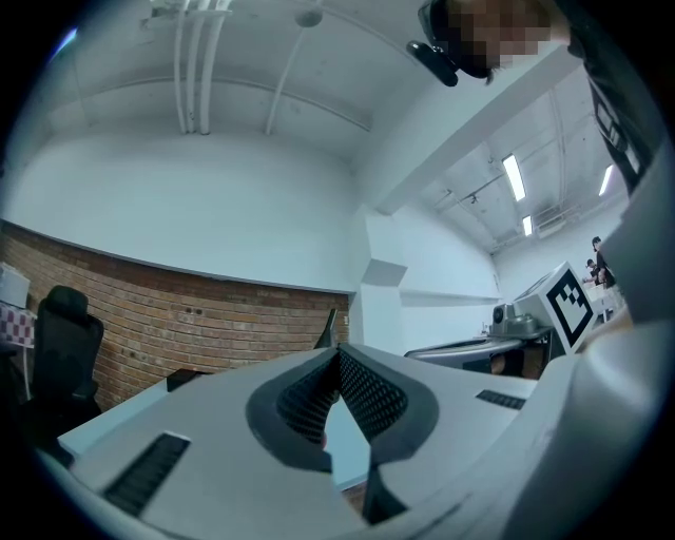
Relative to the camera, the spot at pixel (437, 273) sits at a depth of 1.89 metres.
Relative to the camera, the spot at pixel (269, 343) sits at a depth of 0.91 metres.
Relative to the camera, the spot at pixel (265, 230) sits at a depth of 1.02 metres.
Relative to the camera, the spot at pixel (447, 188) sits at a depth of 2.09 metres.
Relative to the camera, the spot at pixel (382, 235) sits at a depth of 1.23 metres.
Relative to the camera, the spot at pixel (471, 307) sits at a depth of 2.38 metres.
